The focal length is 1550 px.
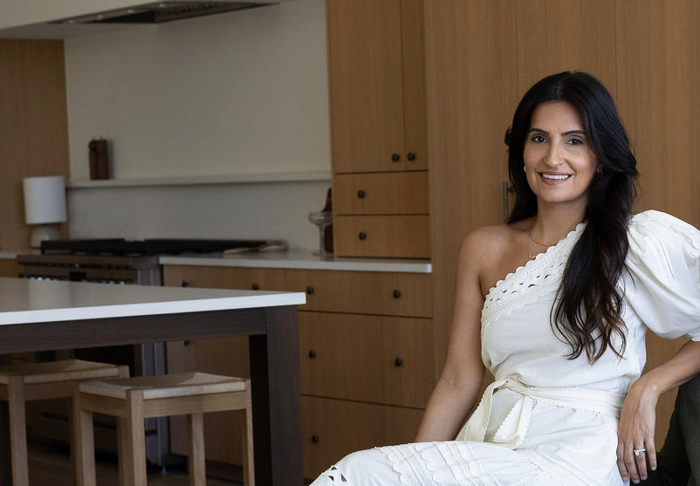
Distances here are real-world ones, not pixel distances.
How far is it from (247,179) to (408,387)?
187 cm

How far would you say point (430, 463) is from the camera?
244 centimetres

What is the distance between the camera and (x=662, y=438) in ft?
14.1

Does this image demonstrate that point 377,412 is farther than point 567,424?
Yes

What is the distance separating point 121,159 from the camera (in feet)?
25.6

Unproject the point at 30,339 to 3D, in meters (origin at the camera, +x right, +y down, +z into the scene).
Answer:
(-0.73, 0.22, 3.52)

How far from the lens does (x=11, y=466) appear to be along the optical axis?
4.55m

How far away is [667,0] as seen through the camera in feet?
13.7

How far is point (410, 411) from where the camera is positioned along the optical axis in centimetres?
516

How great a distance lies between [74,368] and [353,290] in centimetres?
120

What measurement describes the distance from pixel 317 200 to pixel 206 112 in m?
0.95

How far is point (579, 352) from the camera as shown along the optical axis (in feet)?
8.41

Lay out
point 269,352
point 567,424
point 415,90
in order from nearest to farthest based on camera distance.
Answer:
point 567,424, point 269,352, point 415,90

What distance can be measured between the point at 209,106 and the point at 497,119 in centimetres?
265

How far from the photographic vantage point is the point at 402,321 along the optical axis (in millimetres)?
5181

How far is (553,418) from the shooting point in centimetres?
255

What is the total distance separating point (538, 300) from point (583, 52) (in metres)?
1.93

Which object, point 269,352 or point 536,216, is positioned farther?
point 269,352

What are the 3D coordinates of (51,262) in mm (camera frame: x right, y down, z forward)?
(-1308, 83, 6739)

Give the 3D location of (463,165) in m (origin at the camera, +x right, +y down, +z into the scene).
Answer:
(0.35, -0.24, 4.85)

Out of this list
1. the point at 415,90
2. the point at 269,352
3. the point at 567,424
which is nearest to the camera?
the point at 567,424

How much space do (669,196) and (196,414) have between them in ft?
4.56

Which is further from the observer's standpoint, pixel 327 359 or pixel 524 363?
pixel 327 359
